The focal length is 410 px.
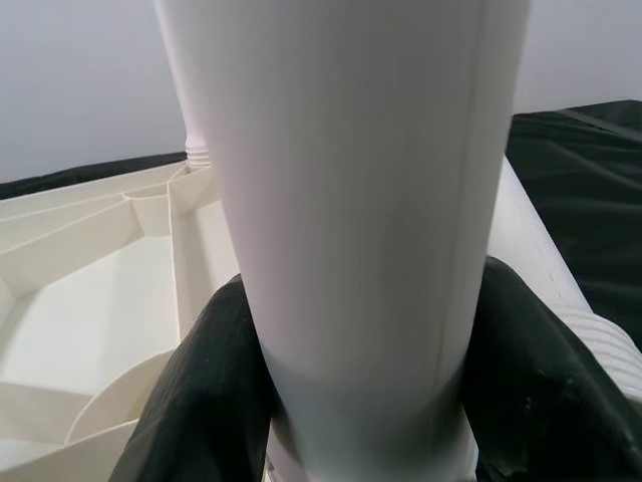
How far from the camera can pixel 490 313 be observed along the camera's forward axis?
0.207 feet

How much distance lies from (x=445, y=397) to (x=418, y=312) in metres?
0.020

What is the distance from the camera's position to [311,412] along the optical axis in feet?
0.209

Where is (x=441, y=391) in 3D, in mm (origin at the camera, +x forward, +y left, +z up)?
(63, -19, -24)

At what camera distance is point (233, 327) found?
6.4cm

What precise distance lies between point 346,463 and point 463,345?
0.028 meters

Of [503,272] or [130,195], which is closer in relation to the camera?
[503,272]

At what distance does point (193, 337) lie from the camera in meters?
0.064

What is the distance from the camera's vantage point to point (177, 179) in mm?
340

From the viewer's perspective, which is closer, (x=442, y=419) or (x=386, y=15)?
(x=386, y=15)

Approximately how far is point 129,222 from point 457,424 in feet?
1.052

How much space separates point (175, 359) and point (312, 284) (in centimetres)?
2.6

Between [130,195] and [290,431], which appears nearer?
[290,431]

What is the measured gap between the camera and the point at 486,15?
4.6cm

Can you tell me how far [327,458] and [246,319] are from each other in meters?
0.028

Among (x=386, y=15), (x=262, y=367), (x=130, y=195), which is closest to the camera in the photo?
(x=386, y=15)

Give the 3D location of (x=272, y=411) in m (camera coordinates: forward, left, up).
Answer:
(0.069, 0.008, -0.030)

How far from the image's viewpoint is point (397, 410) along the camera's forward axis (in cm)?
6.2

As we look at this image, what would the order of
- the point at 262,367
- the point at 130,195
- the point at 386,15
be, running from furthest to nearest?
the point at 130,195
the point at 262,367
the point at 386,15

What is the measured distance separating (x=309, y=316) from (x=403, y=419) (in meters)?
0.025

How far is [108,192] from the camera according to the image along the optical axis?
1.097 ft

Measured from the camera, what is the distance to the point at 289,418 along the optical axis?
0.068 metres

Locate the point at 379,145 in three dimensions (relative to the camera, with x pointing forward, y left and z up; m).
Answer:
(0.050, -0.007, 0.011)
